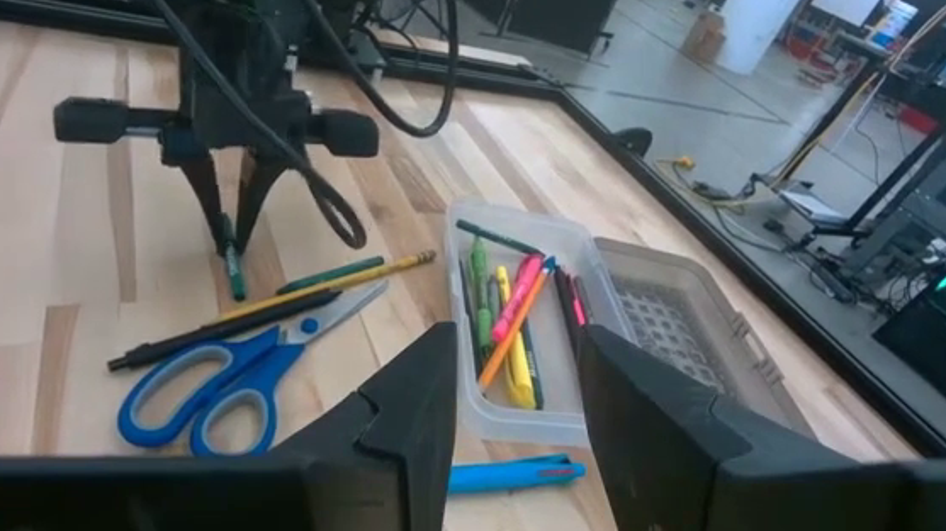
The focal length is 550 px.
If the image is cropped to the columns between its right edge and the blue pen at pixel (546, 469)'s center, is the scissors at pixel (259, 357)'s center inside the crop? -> No.
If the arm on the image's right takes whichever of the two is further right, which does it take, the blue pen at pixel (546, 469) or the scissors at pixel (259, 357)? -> The blue pen.
